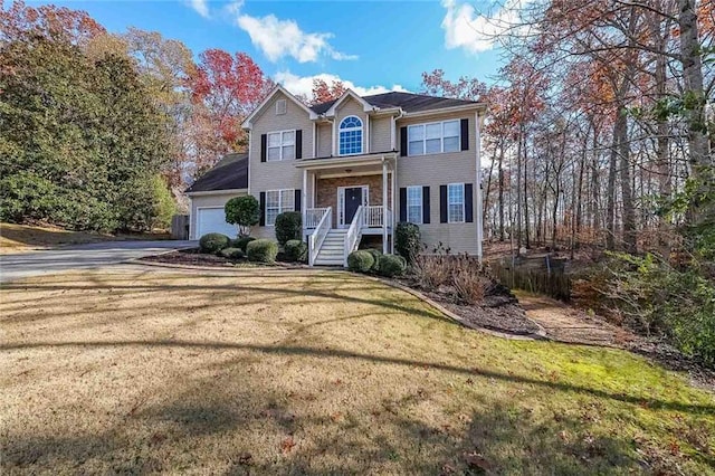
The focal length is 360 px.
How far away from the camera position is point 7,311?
5305 mm

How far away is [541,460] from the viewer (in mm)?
3104

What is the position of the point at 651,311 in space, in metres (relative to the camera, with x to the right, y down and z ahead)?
(3.90, 0.97, 4.75)

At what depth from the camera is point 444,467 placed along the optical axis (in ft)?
9.41

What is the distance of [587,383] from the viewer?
4688 millimetres

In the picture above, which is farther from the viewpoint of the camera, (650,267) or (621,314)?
(621,314)

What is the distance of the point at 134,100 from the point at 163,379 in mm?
25175

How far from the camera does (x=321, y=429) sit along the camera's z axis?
3.17 m

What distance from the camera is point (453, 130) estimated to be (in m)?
15.0

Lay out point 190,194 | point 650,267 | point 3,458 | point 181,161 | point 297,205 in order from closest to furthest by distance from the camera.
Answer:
point 3,458
point 650,267
point 297,205
point 190,194
point 181,161

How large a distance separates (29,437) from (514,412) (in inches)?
169

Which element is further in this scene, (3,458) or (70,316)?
(70,316)

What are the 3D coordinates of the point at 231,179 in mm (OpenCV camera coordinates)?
(-7005, -3269, 19984)

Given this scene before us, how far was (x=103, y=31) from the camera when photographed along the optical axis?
26.8 m

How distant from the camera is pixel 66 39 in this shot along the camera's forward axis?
20859 mm

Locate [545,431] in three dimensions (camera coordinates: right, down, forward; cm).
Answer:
(185, 190, 352)

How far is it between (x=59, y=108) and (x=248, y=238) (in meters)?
14.6

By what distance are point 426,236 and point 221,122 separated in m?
24.5

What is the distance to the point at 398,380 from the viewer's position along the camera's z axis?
4215 mm

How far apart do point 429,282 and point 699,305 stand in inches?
236

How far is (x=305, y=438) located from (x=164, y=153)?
2642 centimetres

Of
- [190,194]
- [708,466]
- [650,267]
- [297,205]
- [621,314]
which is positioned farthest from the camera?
[190,194]

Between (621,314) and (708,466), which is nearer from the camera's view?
(708,466)
